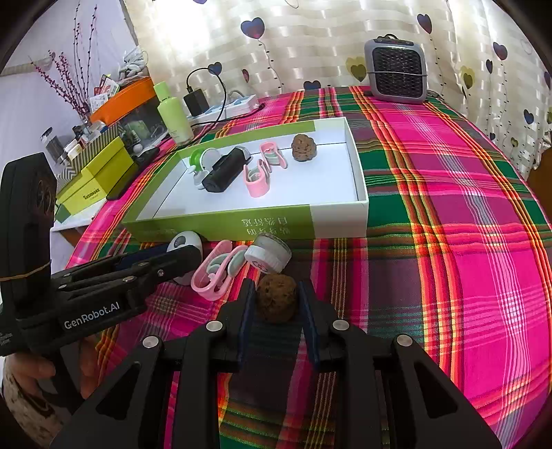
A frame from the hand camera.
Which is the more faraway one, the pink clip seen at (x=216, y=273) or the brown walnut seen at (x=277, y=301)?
the pink clip
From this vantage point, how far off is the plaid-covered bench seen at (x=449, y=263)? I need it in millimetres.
109 millimetres
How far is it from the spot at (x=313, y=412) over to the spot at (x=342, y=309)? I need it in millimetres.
65 millimetres
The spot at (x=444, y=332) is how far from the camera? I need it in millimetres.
85 millimetres
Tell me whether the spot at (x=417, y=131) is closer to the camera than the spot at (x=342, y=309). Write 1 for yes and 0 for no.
0
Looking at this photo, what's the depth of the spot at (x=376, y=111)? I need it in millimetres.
283 millimetres
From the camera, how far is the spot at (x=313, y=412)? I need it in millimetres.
82 millimetres
